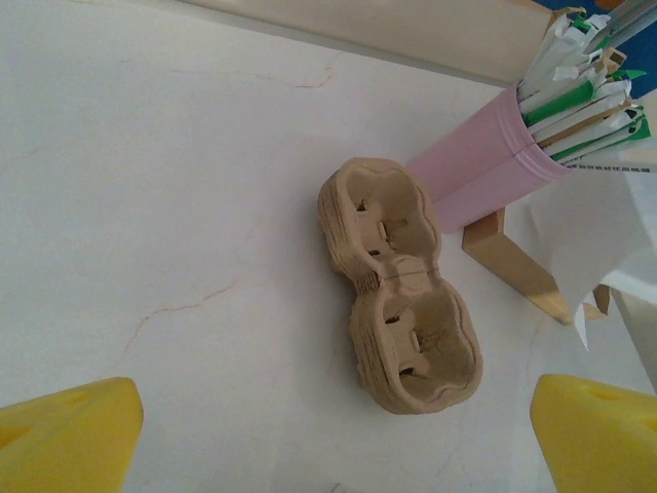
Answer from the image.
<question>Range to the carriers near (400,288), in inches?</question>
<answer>12.8 inches</answer>
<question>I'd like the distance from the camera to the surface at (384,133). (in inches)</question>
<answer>19.6 inches</answer>
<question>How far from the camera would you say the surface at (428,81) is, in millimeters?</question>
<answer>594 millimeters</answer>
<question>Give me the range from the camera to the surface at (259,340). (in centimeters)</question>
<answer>32.5 centimeters</answer>
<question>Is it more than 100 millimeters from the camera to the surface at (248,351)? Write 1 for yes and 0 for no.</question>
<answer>1</answer>
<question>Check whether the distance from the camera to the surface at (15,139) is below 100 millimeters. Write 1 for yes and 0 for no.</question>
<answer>0</answer>
